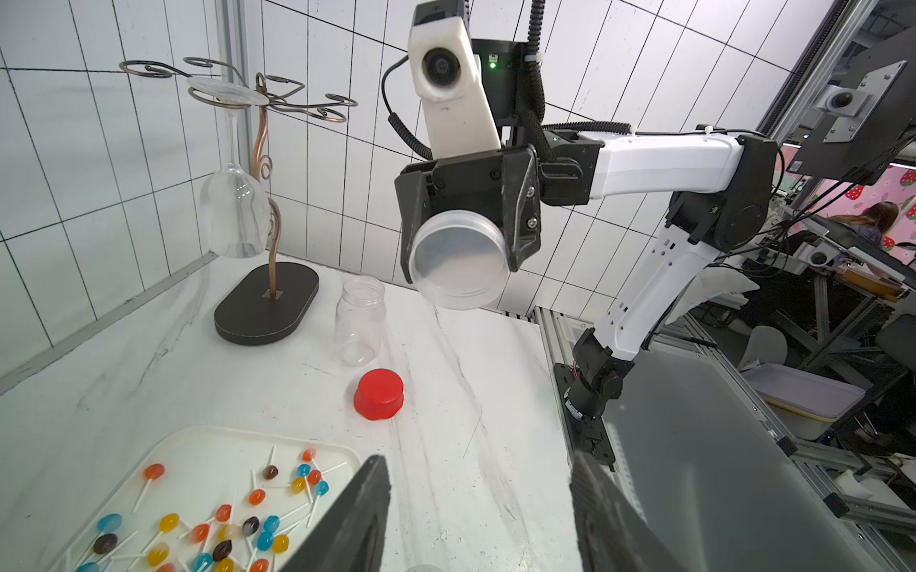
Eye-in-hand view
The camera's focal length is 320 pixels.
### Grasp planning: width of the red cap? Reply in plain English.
My estimate is 6.7 cm.

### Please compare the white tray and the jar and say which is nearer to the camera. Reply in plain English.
the white tray

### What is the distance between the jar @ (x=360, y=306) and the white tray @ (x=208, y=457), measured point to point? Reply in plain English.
About 23.6 cm.

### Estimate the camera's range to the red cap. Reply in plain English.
Roughly 46.5 cm from the viewpoint.

